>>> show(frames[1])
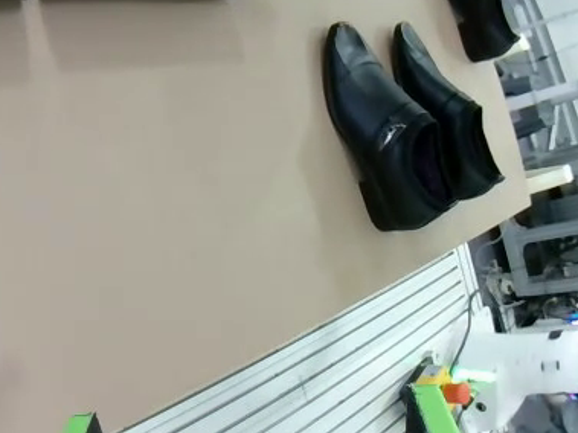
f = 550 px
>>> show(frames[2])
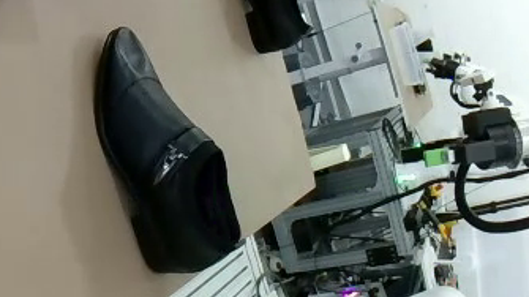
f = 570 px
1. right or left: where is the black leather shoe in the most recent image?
left
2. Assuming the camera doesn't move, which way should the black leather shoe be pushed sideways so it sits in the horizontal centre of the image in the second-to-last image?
left
